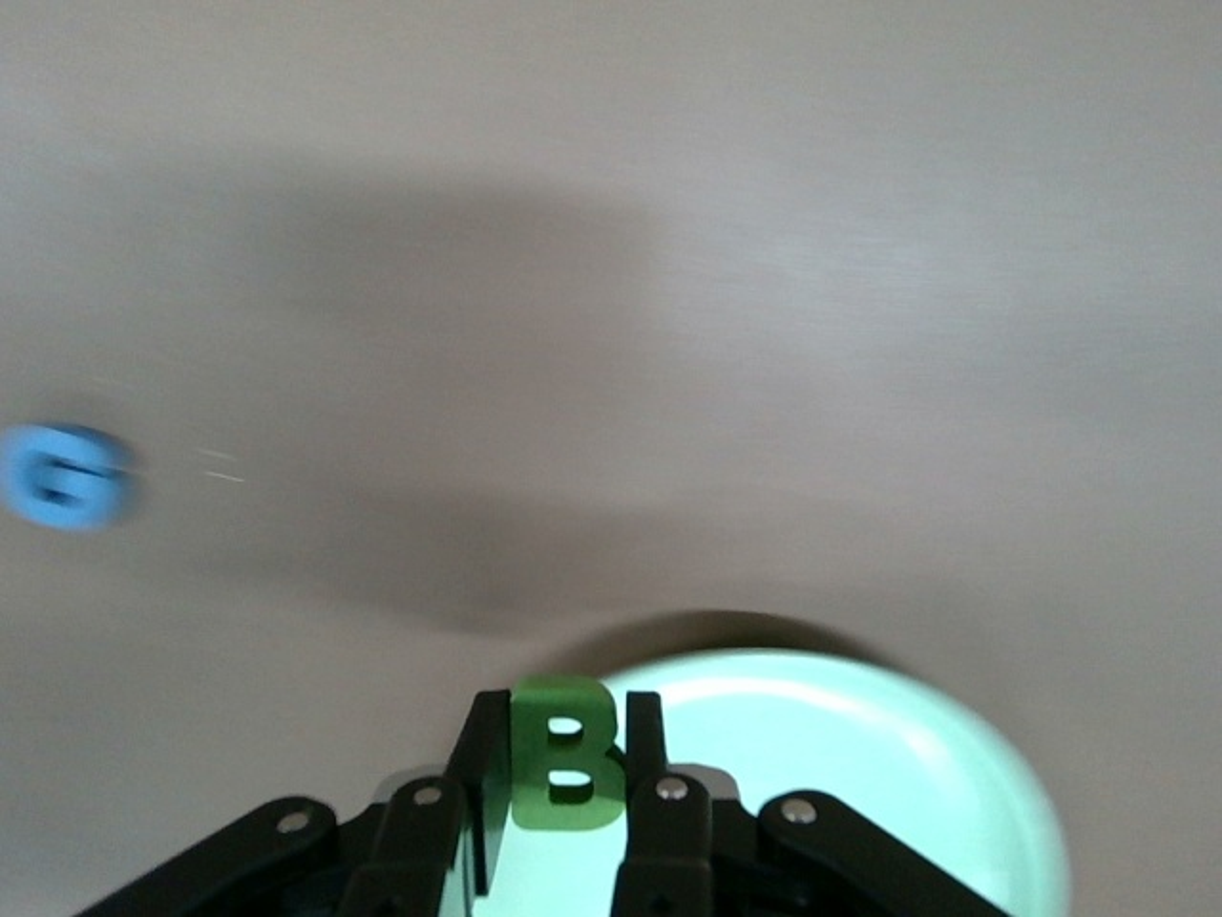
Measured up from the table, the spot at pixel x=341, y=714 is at 0 centimeters.
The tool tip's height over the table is 7 centimeters.
